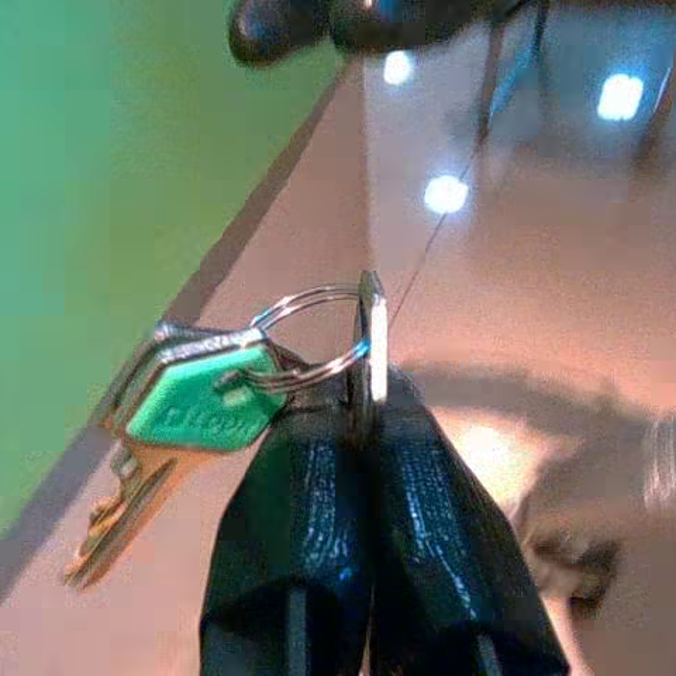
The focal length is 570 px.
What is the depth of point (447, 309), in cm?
88.2
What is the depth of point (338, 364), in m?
0.09
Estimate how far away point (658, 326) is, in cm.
84.6
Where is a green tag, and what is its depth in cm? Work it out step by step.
Location: (185, 409)
Endpoints: (128, 423), (264, 393)
Size in pixels = √((264 - 128)² + (423 - 393)²) = 139 px
Real size ≈ 2.0 cm
Distance from the camera = focal length × real size / size in pixels = 570 × 2.0 / 139 = 8.2 cm
